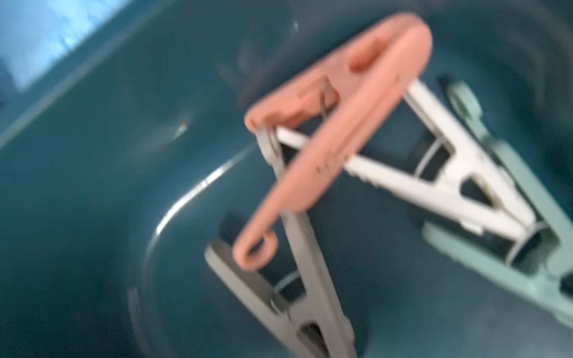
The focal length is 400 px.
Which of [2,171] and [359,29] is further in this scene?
[359,29]

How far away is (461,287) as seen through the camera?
0.392 ft

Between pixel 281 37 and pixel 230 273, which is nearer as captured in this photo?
pixel 281 37

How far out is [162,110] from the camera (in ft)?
0.352

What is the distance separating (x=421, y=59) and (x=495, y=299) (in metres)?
0.072

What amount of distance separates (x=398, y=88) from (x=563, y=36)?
4.1 cm

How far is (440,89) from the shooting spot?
12.1 cm

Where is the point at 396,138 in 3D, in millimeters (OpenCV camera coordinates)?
(35, -12, 125)

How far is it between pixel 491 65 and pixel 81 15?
5.50 inches

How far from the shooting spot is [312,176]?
110 mm

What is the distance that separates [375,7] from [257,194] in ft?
0.217

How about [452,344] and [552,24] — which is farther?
[452,344]

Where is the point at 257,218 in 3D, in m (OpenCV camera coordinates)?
(-0.007, 0.010, 0.112)

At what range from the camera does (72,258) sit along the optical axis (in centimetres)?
12.1

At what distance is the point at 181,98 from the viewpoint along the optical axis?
108 mm

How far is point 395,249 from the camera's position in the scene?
125 millimetres

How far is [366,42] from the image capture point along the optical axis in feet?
0.353
